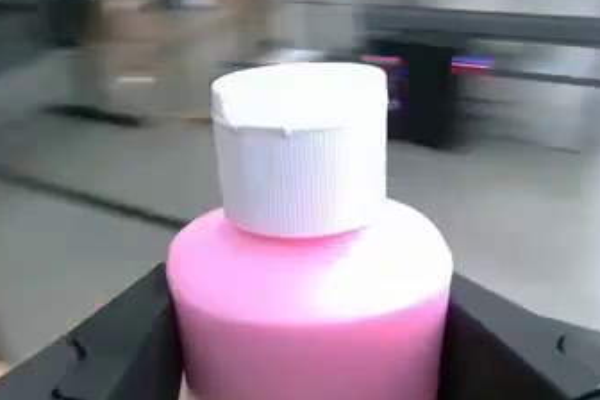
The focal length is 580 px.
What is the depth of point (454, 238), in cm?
204.8
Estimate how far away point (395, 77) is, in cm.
264.4
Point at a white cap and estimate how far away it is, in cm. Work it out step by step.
Pixel: (299, 111)
Opposite edges: (216, 150), (384, 150)
Apparent size = 384 − 216 = 168 px
Physical size ≈ 2.5 cm
Distance from the camera = focal length × physical size ÷ apparent size = 580 × 2.5 ÷ 168 = 8.6 cm
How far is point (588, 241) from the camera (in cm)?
197.9
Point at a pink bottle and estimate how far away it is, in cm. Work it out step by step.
Pixel: (311, 268)
Opposite edges: (170, 283), (449, 283)
Apparent size = 449 − 170 = 279 px
Physical size ≈ 4.3 cm
Distance from the camera = focal length × physical size ÷ apparent size = 580 × 4.3 ÷ 279 = 8.9 cm
